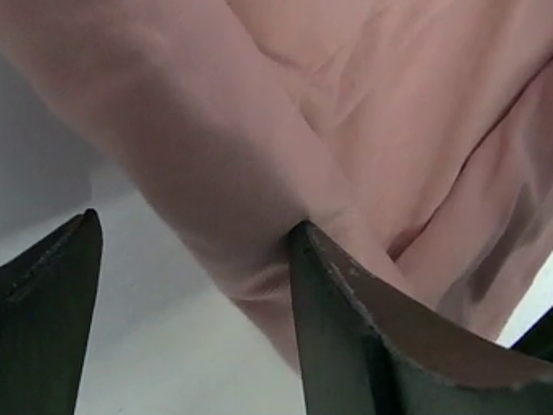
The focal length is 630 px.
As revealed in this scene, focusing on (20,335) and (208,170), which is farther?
(208,170)

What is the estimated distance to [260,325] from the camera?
17.3 cm

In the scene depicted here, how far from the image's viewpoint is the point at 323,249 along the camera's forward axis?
4.87 inches

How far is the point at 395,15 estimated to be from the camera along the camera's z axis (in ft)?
0.608

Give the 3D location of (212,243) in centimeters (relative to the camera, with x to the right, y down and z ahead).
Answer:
(-1.5, 0.8, 14.7)

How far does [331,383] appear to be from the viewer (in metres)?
0.100

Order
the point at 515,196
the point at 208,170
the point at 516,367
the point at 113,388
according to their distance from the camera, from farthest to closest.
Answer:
the point at 515,196
the point at 113,388
the point at 208,170
the point at 516,367

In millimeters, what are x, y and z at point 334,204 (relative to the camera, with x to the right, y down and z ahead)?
(14, -1, 159)

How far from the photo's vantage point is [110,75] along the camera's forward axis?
0.118 metres

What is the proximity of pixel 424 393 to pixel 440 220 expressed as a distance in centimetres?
18.3

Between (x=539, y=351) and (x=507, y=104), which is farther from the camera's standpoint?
(x=507, y=104)

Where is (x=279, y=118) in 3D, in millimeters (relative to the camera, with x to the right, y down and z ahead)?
(1, -20, 142)

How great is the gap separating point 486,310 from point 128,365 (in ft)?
0.495

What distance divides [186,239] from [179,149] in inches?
1.01

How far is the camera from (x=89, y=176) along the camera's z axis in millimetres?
156

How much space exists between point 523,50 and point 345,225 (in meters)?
0.119

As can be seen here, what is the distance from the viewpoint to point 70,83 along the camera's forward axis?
11.9cm

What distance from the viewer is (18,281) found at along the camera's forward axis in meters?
0.098

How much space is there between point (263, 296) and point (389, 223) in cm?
7.8

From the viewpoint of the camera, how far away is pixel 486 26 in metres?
0.213

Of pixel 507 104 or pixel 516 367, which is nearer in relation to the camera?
pixel 516 367

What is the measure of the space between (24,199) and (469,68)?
152 millimetres

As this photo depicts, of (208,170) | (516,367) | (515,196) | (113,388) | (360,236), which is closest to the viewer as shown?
(516,367)
